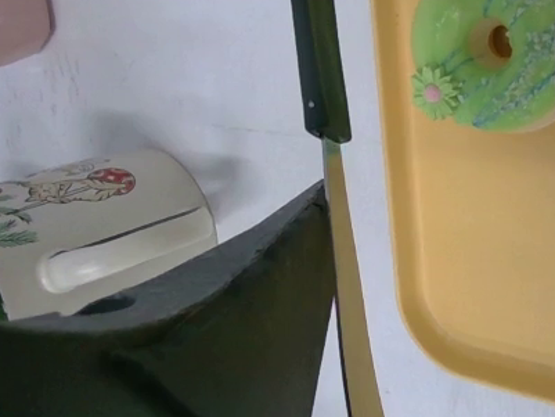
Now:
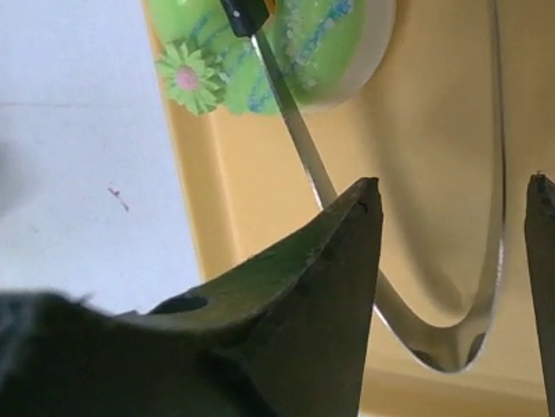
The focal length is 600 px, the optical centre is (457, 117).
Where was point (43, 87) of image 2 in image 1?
[277, 120]
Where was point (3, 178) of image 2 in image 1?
[234, 185]
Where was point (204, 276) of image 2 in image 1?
[394, 273]
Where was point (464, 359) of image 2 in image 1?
out of view
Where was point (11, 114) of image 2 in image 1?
[248, 137]
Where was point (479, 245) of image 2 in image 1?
out of view
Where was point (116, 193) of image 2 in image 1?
hidden
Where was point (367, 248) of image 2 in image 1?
on the gripper
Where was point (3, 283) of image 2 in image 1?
hidden
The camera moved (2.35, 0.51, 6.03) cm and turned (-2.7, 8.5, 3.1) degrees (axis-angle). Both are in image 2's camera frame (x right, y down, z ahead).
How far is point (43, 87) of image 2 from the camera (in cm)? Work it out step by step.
Match in image 1: (277, 120)
Lens distortion: small
Corrected for the turn = (277, 120) rotated by (2.7, -8.5, -3.1) degrees = (174, 104)
Disparity in x = 174 - 43 = 131 px
Pixels from centre = 174 - 457 = -283 px
Depth = (focal length · move right - pixels from centre · move ahead) / disparity = (600 · 2.35 - (-283) · 6.03) / 131 = (1410 - (-1706.49)) / 131 = 3116.49 / 131 = 23.8 cm
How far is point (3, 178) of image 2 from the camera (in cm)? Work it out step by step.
Match in image 1: (234, 185)
Lens distortion: too large to triangulate
Estimated depth ≈ 25.4 cm
